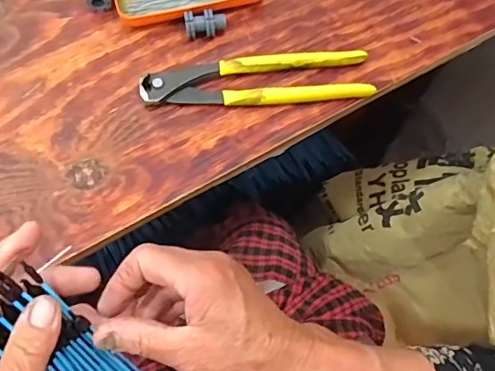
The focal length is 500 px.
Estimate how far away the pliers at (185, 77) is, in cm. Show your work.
Edge pixels: (140, 97), (369, 84)
Physical size across the view ≈ 20.3 cm
Apparent size = √((369 − 140)² + (97 − 84)²) = 229 px
Distance = focal length × physical size ÷ apparent size = 500 × 20.3 ÷ 229 = 44.3 cm
